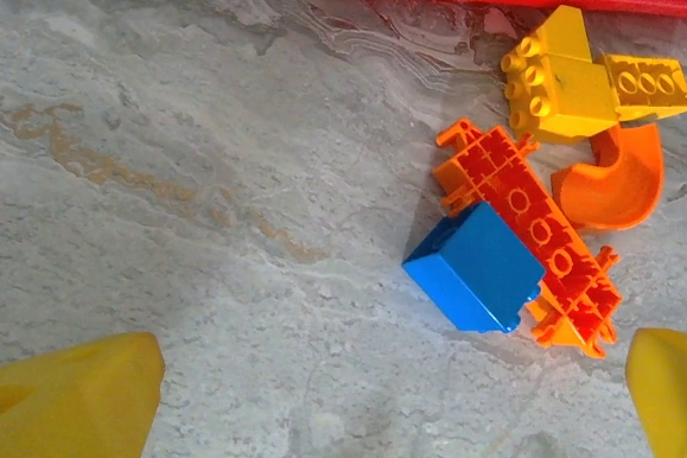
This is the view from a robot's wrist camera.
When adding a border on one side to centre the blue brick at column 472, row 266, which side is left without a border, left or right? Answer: left
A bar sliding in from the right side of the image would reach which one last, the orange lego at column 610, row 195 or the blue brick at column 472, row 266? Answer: the blue brick
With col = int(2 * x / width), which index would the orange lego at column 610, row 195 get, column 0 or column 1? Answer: column 1
